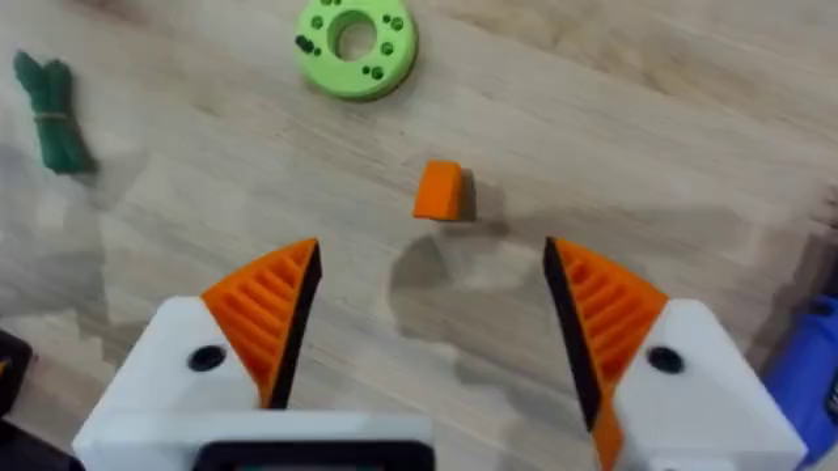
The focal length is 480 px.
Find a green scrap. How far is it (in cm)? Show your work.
Position in the image: (45, 80)
Edge pixels: (41, 66), (68, 172)
Span in the image = √((68 − 41)² + (172 − 66)²) = 109 px
Real span ≈ 9.0 cm
Distance = focal length × real span ÷ span in the image = 480 × 9.0 ÷ 109 = 39.6 cm
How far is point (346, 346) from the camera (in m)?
0.373
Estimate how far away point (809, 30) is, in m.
0.333
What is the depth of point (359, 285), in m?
0.372
